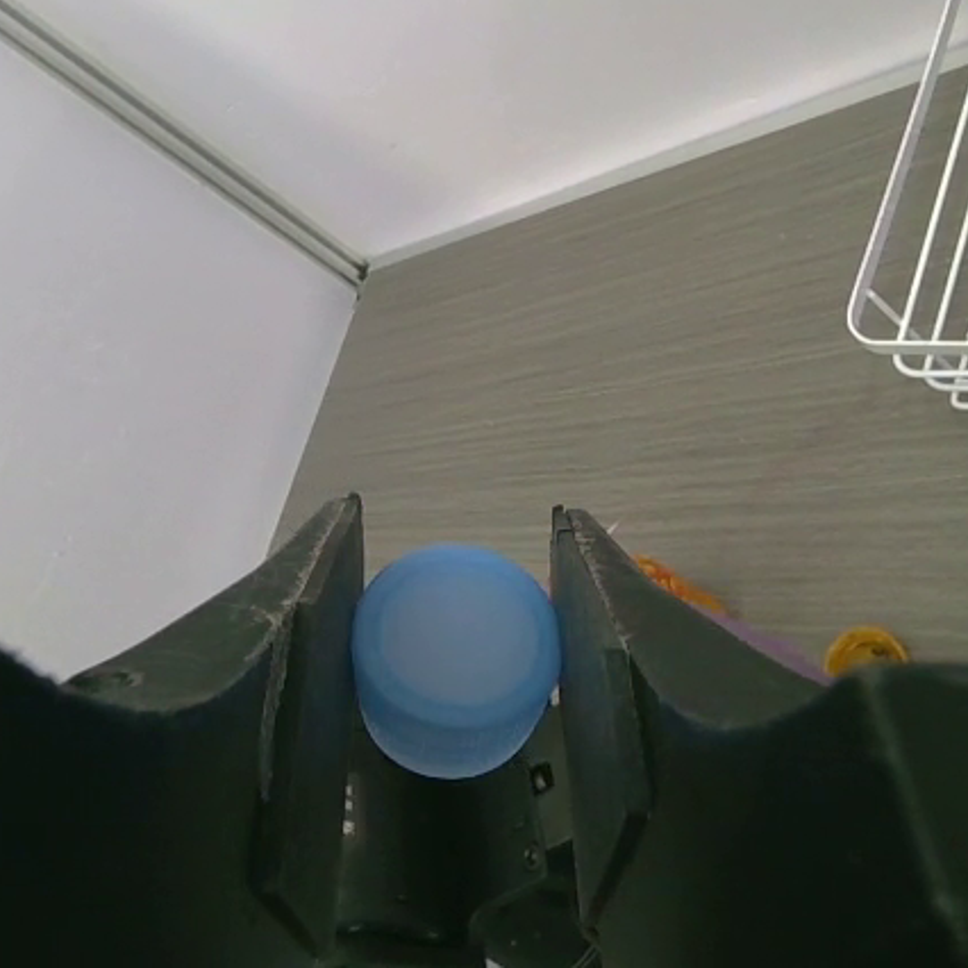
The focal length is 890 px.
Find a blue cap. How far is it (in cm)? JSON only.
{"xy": [457, 639], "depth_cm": 12.7}
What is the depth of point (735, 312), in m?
0.625
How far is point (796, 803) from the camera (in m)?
0.047
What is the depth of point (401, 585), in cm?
13.1
